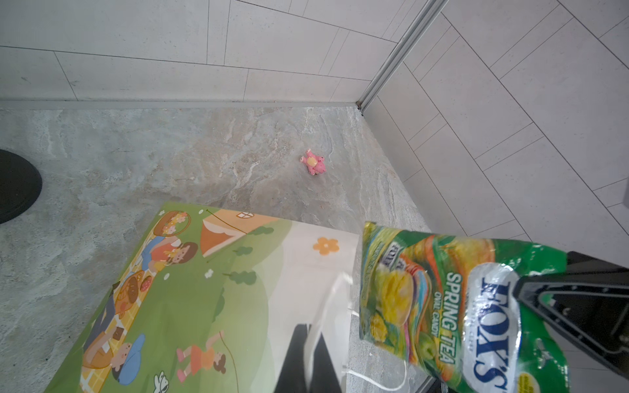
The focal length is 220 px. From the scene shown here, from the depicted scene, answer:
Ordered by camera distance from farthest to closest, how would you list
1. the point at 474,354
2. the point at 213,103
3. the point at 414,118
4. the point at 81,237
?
the point at 414,118
the point at 213,103
the point at 81,237
the point at 474,354

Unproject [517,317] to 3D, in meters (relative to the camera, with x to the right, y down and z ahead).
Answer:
(0.153, 0.077, 0.159)

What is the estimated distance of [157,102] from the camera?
18.04 inches

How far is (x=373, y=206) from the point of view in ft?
1.951

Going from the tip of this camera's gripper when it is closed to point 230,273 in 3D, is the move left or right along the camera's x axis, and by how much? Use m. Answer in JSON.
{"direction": "left", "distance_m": 0.074}

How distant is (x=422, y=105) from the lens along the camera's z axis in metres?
0.671

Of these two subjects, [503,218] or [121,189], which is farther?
[503,218]

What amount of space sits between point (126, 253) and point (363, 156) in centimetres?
59.3

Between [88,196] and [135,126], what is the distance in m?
0.149

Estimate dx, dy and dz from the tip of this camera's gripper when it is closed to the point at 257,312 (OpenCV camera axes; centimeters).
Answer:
(-4.2, 3.6, 9.0)

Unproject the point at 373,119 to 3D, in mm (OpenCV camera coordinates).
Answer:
(246, -292, 812)

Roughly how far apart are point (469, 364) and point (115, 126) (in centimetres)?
59.3

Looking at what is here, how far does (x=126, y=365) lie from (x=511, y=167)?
777 millimetres

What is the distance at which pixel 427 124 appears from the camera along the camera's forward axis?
0.672 m

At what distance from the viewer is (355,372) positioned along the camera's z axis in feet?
1.282

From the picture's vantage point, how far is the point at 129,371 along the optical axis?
0.189m

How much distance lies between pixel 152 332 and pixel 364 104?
83.6 centimetres

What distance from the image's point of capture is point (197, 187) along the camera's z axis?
41.9cm

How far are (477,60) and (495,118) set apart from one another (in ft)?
0.469

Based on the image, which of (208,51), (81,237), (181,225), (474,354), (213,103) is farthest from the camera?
(213,103)

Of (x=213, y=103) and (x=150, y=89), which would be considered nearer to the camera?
(x=150, y=89)

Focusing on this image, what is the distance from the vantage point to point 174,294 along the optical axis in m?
0.215

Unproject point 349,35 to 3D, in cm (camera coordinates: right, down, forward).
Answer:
(10.9, -40.4, 56.4)

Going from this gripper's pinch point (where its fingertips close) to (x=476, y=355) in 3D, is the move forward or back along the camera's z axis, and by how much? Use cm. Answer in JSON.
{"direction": "forward", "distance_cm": 8.1}

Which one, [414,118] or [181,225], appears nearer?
[181,225]

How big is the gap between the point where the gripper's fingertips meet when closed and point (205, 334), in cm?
13.9

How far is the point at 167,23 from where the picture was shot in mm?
385
